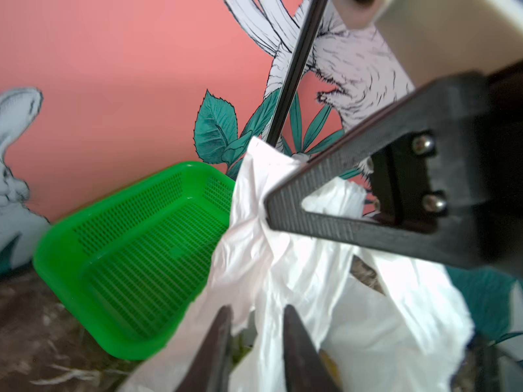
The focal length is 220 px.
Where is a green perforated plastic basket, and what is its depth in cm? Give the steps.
Location: (123, 262)
Edges: (75, 316), (228, 177)
Apparent size = √((228 − 75)² + (316 − 177)²) = 207 px
True size ≈ 37.5 cm
Depth = focal length × true size ÷ apparent size = 220 × 37.5 ÷ 207 = 39.9 cm
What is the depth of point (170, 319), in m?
0.389
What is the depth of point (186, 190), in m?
0.592
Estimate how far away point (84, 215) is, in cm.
38.6
